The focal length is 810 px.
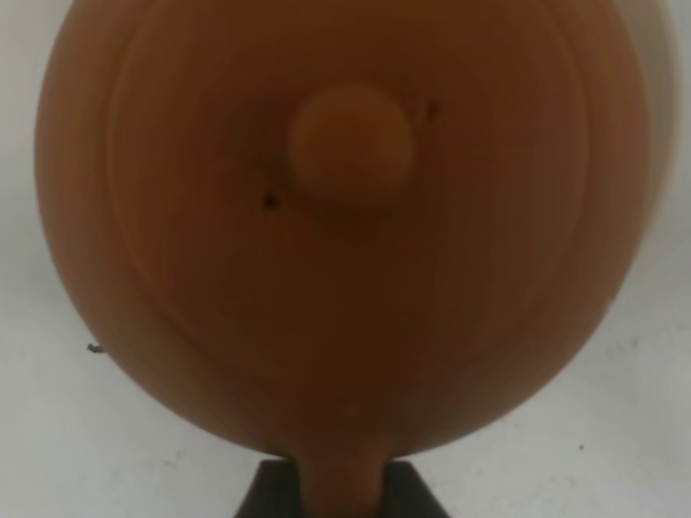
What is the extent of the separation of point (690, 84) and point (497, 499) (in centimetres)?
9.3

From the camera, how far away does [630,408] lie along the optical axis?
0.172 m

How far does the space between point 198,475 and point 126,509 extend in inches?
0.79

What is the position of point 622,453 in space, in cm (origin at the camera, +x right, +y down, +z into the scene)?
(5.8, 4.1, 17.4)

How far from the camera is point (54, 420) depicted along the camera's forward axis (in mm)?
185

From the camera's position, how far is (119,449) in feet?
0.605

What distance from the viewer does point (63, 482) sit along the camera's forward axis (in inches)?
7.38

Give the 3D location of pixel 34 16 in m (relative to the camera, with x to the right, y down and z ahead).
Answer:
(-0.063, -0.049, 0.164)

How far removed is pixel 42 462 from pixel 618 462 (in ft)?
0.421

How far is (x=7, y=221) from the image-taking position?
17.6 cm

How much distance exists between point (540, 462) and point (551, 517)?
0.013 meters

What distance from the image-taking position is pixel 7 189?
174mm

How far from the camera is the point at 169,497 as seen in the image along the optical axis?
0.608 ft

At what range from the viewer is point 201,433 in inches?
7.13

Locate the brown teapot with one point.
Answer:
(347, 204)
